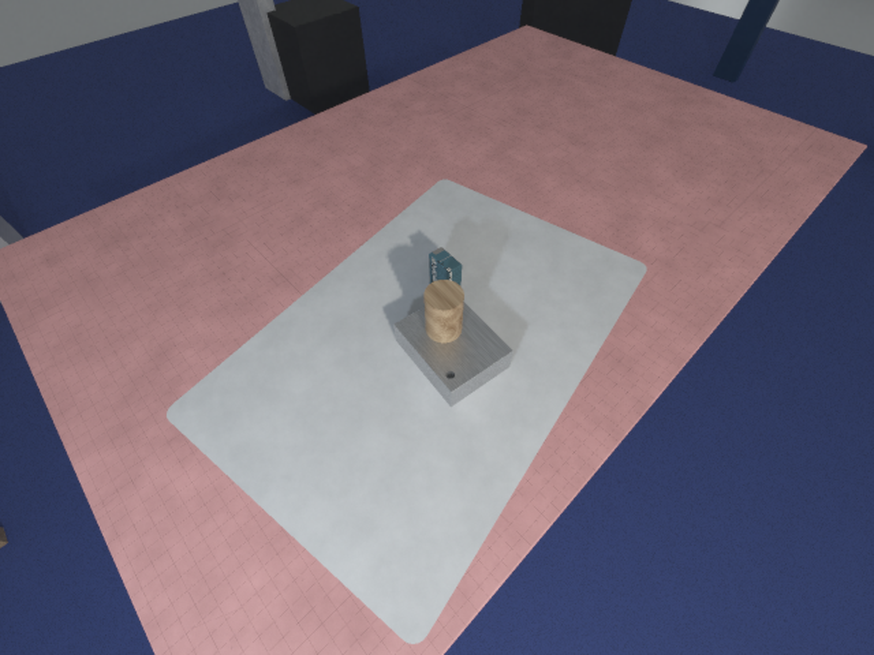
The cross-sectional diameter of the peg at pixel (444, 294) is 4.8 centimeters.
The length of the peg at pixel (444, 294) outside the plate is 6.8 centimeters.
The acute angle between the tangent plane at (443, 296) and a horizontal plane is 0 deg.
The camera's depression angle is 54 deg.
